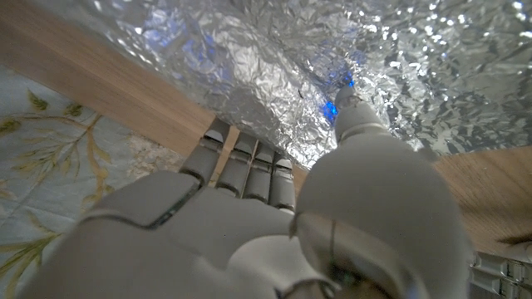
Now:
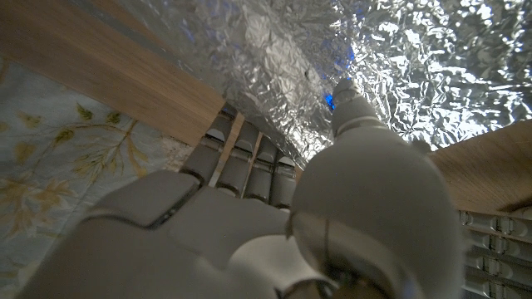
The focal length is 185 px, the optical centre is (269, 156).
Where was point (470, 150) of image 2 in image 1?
[474, 179]
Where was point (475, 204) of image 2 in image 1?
[472, 234]
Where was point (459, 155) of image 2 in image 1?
[461, 184]
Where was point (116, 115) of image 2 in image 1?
[77, 108]
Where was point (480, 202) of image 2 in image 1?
[479, 233]
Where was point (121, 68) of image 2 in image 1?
[64, 51]
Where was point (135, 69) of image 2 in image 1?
[80, 53]
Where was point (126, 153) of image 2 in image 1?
[85, 151]
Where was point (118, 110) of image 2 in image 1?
[78, 102]
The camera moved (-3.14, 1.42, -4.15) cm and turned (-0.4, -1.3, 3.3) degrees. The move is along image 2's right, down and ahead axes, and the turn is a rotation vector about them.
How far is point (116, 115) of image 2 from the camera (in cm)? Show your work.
In image 1: (77, 108)
Lens distortion: small
With the camera's turn undone = (77, 108) rotated by (0.4, 1.3, -3.3) degrees = (83, 119)
Parallax in x = 83 - 116 = -33 px
Pixels from centre = 83 - 269 = -186 px
Depth = (focal length * move right - pixels from centre * move ahead) / parallax = (185 * (-3.14) - (-186) * (-4.15)) / (-33) = (-580.9 - 771.9) / (-33) = -1352.8 / (-33) = 41.0 cm
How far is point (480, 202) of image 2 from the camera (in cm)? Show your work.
In image 1: (479, 233)
Lens distortion: small, but non-square pixels can throw off triangulation
Estimated depth ~ 31.0 cm
